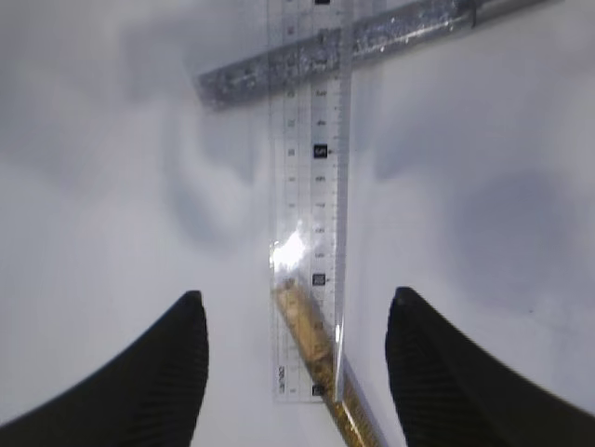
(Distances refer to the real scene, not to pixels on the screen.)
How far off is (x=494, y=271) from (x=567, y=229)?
32 millimetres

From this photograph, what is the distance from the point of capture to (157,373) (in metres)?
0.08

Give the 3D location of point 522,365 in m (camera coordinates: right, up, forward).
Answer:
(0.099, -0.071, 0.203)

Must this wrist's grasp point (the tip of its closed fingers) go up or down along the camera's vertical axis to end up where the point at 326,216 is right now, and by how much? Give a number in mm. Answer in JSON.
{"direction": "up", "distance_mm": 21}

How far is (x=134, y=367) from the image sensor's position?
8.1 cm

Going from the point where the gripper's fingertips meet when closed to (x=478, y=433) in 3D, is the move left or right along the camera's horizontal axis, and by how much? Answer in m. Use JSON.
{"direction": "right", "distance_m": 0.027}

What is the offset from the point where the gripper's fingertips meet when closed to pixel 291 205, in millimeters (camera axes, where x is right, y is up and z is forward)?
(-2, 26, 66)

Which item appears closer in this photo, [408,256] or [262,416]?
[408,256]

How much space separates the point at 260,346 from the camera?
0.21 m

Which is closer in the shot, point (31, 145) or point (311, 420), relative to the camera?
point (31, 145)

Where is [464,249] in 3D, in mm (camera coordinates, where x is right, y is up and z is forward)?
(68, -18, 189)

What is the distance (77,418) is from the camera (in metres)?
0.07

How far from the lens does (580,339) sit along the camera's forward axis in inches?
7.81

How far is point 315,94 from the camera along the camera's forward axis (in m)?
0.17

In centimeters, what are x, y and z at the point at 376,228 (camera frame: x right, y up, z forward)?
(3.2, -0.9, 18.8)

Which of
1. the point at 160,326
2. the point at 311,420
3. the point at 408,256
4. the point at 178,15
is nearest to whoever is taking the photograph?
the point at 160,326

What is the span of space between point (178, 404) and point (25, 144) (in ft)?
0.46

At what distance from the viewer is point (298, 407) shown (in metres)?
0.22

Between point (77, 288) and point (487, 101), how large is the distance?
0.613 feet

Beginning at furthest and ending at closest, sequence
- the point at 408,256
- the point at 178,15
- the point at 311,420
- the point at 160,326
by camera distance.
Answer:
the point at 311,420, the point at 408,256, the point at 178,15, the point at 160,326

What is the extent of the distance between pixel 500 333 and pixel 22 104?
8.60 inches

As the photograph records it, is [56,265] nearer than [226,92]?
No

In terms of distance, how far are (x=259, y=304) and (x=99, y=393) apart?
12.9 centimetres

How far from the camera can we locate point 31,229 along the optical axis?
196 mm

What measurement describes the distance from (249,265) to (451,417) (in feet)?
0.42

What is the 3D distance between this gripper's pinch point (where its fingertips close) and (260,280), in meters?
0.08

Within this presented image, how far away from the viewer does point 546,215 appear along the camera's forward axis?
0.601 feet
